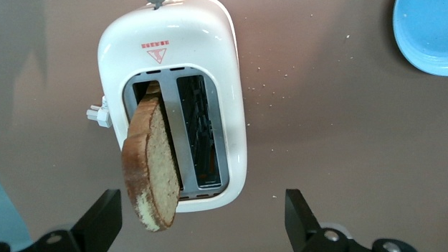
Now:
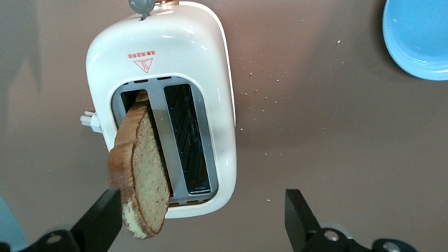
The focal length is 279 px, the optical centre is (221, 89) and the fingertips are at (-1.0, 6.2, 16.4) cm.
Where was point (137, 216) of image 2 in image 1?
[150, 208]
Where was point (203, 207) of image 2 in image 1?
[212, 201]
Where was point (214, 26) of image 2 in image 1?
[226, 18]
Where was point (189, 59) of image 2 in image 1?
[203, 50]
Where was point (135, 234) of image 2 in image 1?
[148, 226]
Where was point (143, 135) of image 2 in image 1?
[155, 126]
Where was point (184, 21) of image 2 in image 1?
[198, 11]
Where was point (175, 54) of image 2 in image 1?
[189, 44]
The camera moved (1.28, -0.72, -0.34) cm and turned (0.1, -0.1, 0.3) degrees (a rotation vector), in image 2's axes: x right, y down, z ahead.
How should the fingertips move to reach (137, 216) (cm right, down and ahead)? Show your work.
Same point in image 1: (150, 208)
Lens distortion: small, but the parallax is too slight for a reliable depth
Depth by eye ≈ 21.8 cm
Right of the camera ≈ -6.7 cm
Down from the camera ≈ 10.0 cm
Offset = (right, down, depth) - fingertips = (-6.7, 10.0, 21.8) - (-1.0, 6.2, 16.4) = (-5.7, 3.8, 5.4) cm
Between the fingers? no
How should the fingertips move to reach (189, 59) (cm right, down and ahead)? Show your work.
Same point in image 1: (203, 50)
Lens distortion: small
Corrected for the turn = (203, 50) rotated by (-0.1, 0.1, -0.3) degrees = (203, 51)
Disparity in x = 203 - 189 = 14 px
Pixels from centre = 203 - 221 = -18 px
Depth = (focal length · move right - pixels from centre · move ahead) / disparity = (279 · 1.28 - (-18) · (-0.34)) / 14 = (357.12 - 6.12) / 14 = 351 / 14 = 25.1 cm
Right of the camera = (x - centre x) · depth / focal length = (189 - 221) · 25.1 / 279 = -2.9 cm
Down from the camera = (y - centre y) · depth / focal length = (59 - 89) · 25.1 / 279 = -2.7 cm
Offset = (right, down, depth) - fingertips = (-2.9, -2.7, 25.1) - (-1.0, 6.2, 16.4) = (-1.9, -8.9, 8.7) cm
Between the fingers? no
